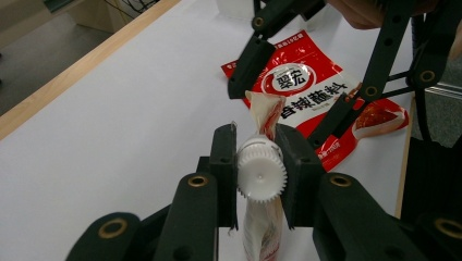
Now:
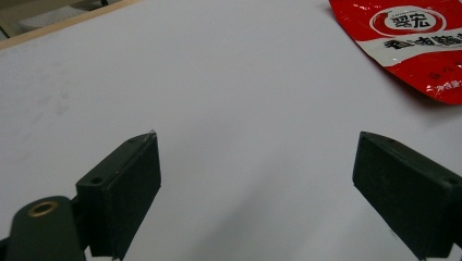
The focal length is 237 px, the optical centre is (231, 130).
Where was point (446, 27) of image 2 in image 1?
[316, 81]
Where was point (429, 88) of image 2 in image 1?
hidden
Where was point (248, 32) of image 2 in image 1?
[163, 123]
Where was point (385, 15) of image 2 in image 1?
[271, 77]
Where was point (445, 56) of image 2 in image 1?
[316, 123]
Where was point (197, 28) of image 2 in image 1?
[114, 131]
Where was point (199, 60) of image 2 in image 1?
[125, 172]
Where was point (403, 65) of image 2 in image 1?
hidden
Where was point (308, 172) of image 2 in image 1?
out of view
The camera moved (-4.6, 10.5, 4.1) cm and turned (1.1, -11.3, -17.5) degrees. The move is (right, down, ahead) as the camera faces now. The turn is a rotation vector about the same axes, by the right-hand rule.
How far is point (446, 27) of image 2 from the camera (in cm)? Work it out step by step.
Same point in image 1: (316, 81)
Lens distortion: small
Corrected for the turn = (316, 81) rotated by (-1.1, 11.3, 17.5) degrees = (384, 119)
Shift in y = 119 − 27 = 92 px
Pixels from centre = 119 − 130 = -11 px
Depth = (focal length × move down − pixels from centre × move ahead) ÷ shift = (237 × 10.5 − (-11) × 4.1) ÷ 92 = (2488.5 − (-45.1)) ÷ 92 = 2533.6 ÷ 92 = 27.5 cm
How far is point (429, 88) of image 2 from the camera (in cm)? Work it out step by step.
Same point in image 1: hidden, so can't triangulate
Depth ≈ 19.5 cm
